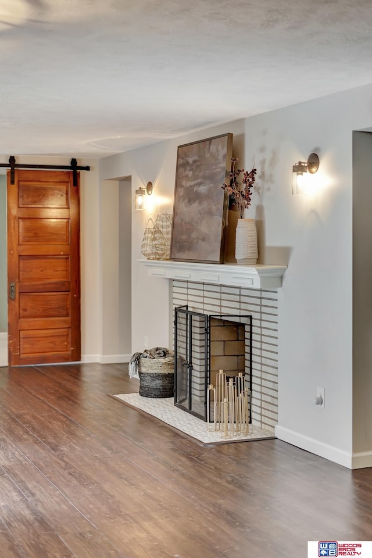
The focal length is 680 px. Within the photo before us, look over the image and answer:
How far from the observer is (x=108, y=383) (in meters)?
6.82

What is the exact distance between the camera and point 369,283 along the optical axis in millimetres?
4203

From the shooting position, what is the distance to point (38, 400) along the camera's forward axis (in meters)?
6.03

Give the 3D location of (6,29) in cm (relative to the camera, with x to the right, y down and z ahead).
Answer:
(-77, -107, 293)

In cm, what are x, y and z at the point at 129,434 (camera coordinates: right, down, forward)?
(-41, 112, 492)

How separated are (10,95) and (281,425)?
2.89 m

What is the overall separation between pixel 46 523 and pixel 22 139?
411cm

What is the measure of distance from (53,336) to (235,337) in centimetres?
329

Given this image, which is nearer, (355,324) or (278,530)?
(278,530)

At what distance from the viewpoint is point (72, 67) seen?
3.57 m

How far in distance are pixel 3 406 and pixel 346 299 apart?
3173 mm

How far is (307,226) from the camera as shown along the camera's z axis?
452cm

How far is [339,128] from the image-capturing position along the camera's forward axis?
4.21m

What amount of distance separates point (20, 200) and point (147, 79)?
4161 mm

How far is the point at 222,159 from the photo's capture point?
208 inches

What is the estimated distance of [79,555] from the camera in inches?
115

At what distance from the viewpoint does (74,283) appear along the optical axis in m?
7.96

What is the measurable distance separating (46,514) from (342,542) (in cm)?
144

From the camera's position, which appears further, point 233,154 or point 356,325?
point 233,154

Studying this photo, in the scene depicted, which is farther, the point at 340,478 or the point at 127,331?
the point at 127,331

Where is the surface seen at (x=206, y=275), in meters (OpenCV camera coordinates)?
(0.16, -0.02, 5.28)

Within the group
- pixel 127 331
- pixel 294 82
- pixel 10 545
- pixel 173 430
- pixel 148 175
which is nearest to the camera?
pixel 10 545

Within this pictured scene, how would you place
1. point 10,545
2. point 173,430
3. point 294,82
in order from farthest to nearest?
1. point 173,430
2. point 294,82
3. point 10,545
